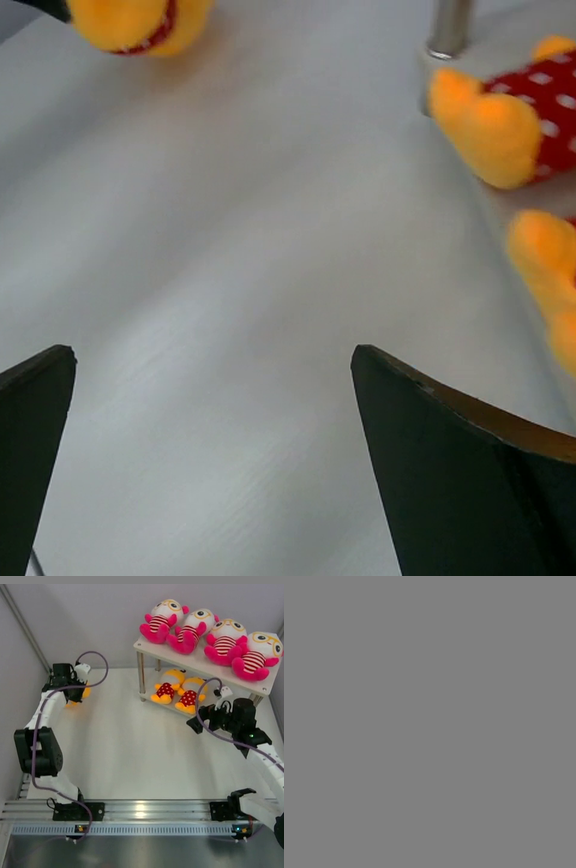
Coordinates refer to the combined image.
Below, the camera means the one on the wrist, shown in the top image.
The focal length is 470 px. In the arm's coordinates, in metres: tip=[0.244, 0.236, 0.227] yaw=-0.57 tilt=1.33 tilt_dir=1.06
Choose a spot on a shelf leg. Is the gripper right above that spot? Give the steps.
Shelf leg: at (452, 29)
Going straight down, the gripper lands at: (281, 446)
Gap right in the image ≈ 0.145 m
Gap up in the image ≈ 0.266 m
Image right, in the arm's axes = (cos(yaw), sin(yaw)) = (cos(-0.57), sin(-0.57)) = (0.842, -0.540)
Image up, in the arm's axes = (-sin(yaw), cos(yaw)) = (0.540, 0.842)
Move = gap right · image right + gap up · image up = 0.145 · (0.842, -0.540) + 0.266 · (0.540, 0.842) = (0.266, 0.146) m
Goal = tip + move = (0.244, 0.236) + (0.266, 0.146) = (0.510, 0.382) m
Length of the move = √(0.266² + 0.146²) = 0.303 m
Lined up (within 0.02 m)? 0.303 ≥ 0.02, so no
